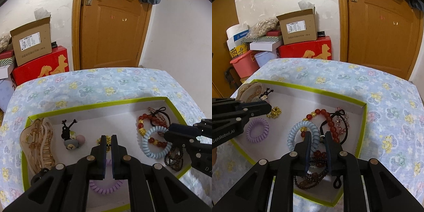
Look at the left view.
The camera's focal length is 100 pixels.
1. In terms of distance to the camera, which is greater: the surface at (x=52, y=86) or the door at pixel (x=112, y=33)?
The door at pixel (x=112, y=33) is the farther one.
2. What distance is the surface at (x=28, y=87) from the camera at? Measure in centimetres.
Roughly 23.4 centimetres.
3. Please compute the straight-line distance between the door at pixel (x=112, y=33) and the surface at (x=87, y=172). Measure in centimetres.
Best guess: 108.2 centimetres.
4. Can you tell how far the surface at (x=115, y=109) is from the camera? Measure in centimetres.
Roughly 18.0 centimetres from the viewpoint.
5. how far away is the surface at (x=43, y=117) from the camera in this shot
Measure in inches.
5.6 inches, roughly.
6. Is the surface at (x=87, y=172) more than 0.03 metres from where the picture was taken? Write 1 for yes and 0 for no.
1
